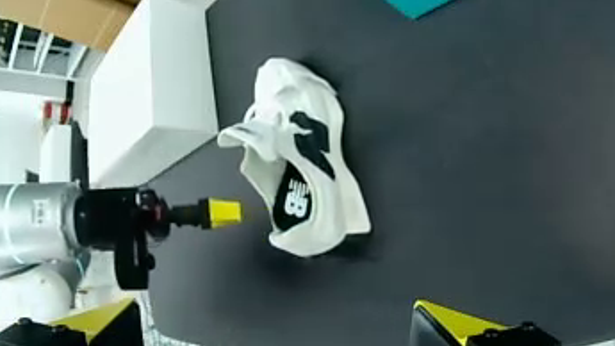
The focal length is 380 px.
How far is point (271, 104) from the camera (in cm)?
48.9
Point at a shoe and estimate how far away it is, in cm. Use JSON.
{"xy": [289, 132], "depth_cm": 44.9}
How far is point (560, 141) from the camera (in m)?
0.299
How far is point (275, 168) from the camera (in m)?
0.470
